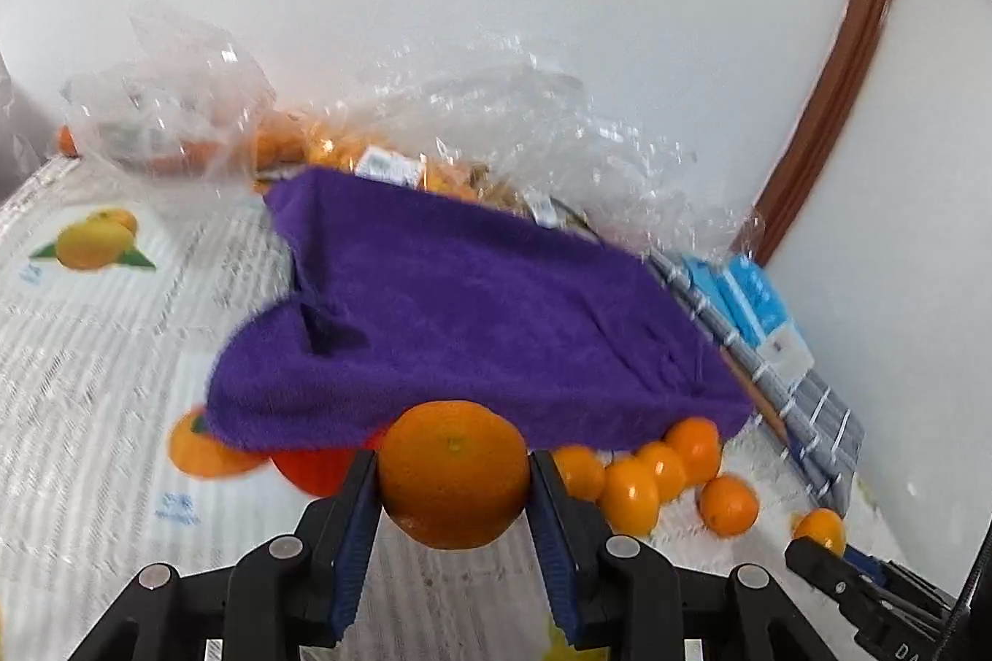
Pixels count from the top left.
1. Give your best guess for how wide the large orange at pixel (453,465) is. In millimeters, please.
37
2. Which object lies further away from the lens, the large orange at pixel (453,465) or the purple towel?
purple towel
